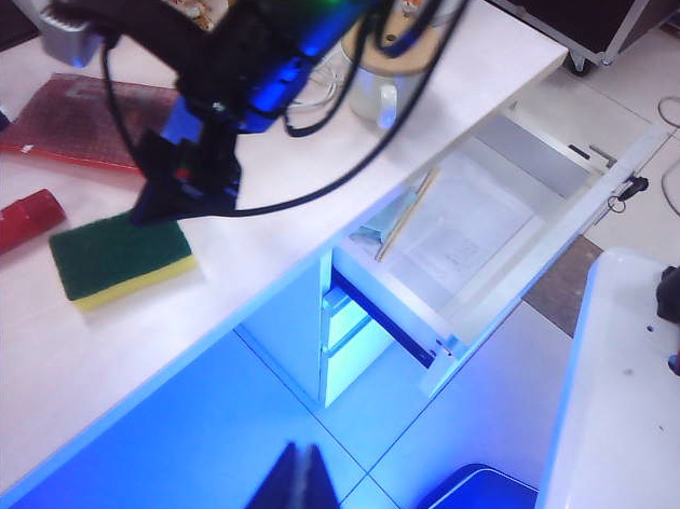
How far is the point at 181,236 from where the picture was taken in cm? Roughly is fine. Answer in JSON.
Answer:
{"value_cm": 43}
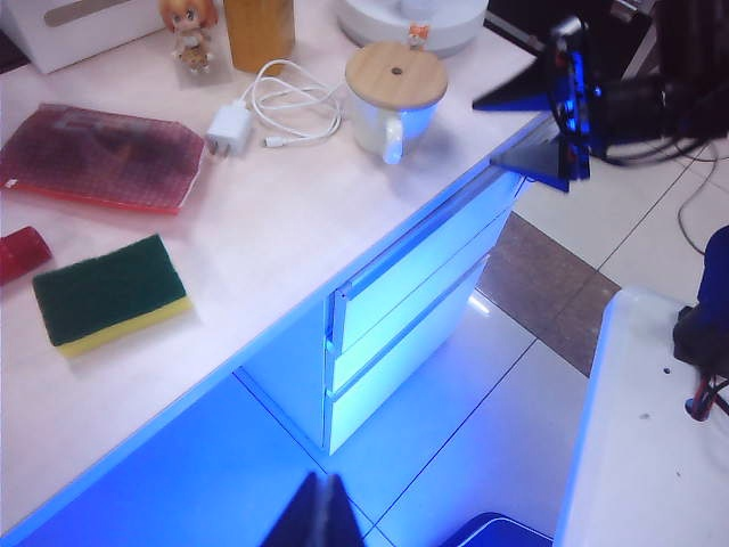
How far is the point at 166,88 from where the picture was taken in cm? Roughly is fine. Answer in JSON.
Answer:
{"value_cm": 60}
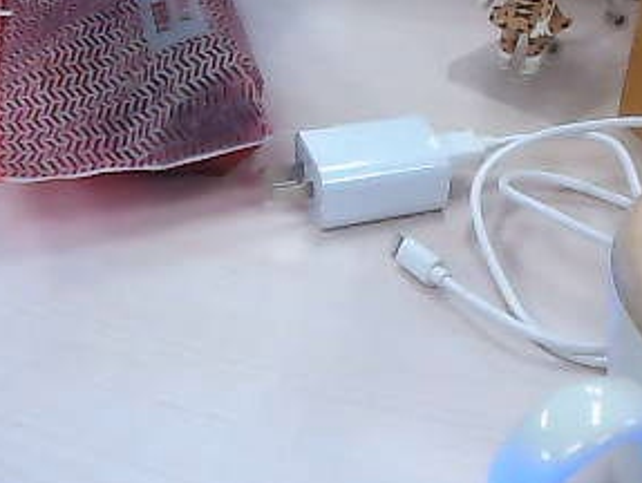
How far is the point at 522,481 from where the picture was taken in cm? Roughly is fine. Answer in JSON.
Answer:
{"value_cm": 20}
